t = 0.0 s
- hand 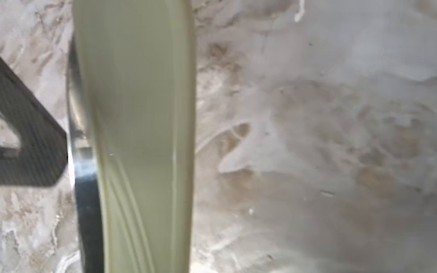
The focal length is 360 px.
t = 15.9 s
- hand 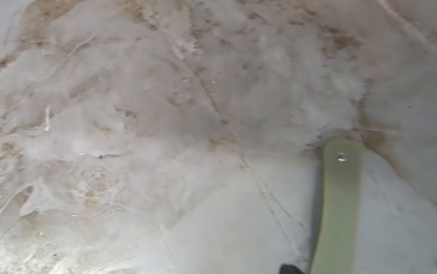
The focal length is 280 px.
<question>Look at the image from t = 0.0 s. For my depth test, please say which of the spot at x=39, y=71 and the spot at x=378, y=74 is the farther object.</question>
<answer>spot at x=39, y=71</answer>
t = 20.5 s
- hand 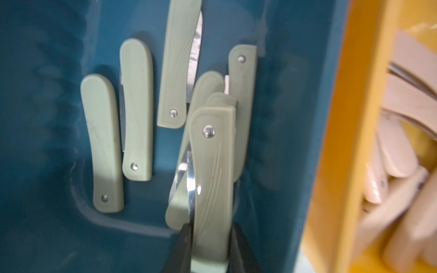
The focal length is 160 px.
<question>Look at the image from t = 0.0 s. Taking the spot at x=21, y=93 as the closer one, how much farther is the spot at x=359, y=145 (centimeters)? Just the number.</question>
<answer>3.9</answer>
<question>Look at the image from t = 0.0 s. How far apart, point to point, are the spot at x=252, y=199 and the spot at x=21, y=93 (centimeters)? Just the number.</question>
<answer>9.2</answer>
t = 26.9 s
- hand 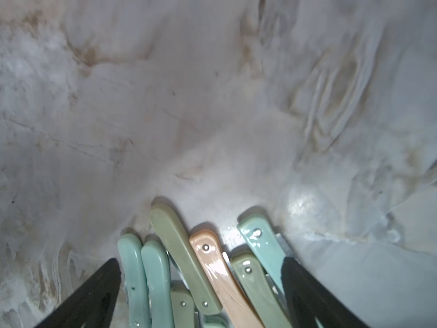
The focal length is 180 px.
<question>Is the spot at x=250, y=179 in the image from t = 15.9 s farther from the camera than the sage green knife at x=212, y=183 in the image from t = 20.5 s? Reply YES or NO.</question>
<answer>YES</answer>
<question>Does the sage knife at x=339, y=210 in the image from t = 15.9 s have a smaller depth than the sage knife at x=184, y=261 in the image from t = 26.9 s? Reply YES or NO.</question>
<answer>NO</answer>
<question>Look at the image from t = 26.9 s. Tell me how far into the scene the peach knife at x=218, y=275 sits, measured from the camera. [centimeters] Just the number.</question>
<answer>14.9</answer>
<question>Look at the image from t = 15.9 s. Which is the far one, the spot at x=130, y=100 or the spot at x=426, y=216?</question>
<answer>spot at x=426, y=216</answer>
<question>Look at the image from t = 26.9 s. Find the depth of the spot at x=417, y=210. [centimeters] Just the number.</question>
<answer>12.9</answer>
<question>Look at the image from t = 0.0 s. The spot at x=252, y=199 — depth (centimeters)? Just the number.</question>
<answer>14.4</answer>
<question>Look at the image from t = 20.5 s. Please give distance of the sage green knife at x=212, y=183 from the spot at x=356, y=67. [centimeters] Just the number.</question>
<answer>8.4</answer>
